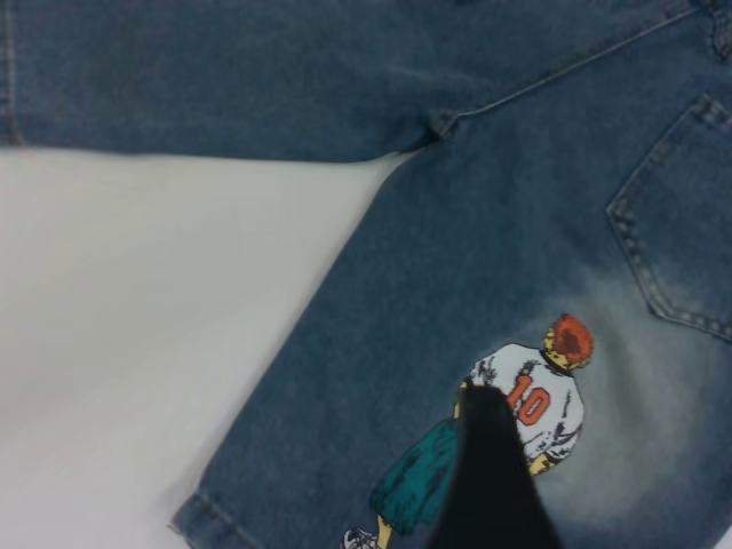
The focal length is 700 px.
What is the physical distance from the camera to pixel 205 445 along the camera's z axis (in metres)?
0.34

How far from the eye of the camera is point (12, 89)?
379mm

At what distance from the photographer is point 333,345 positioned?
0.35 metres

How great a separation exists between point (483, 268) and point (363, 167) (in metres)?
0.09

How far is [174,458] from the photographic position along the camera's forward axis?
33.8cm

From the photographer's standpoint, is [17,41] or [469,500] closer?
[469,500]

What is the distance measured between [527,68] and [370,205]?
132 mm

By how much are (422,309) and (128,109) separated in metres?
0.19

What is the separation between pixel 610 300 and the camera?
38.1 centimetres

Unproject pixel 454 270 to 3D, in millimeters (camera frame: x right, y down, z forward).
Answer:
(43, -7, 372)

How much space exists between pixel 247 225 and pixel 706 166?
26.7 centimetres

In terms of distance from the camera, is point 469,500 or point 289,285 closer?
point 469,500

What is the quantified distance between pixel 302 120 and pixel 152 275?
11.9 centimetres

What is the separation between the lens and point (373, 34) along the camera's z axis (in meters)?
0.42

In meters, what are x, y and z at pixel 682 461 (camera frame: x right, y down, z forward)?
(0.159, 0.092, 0.364)

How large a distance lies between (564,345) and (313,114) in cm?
18.8

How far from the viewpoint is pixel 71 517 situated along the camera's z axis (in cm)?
32.5

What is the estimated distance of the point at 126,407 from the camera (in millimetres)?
342

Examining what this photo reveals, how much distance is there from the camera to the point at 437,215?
38.1cm

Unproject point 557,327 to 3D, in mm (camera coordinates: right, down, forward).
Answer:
(97, 24, 371)
